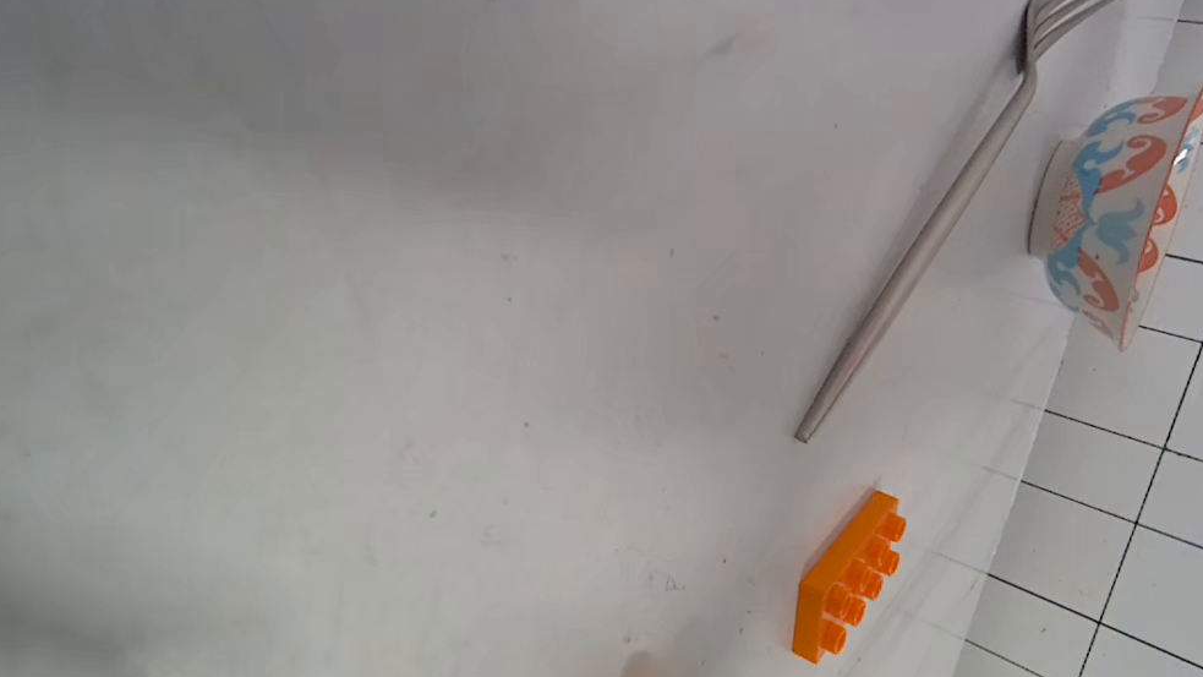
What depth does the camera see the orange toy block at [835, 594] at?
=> 0.287 m
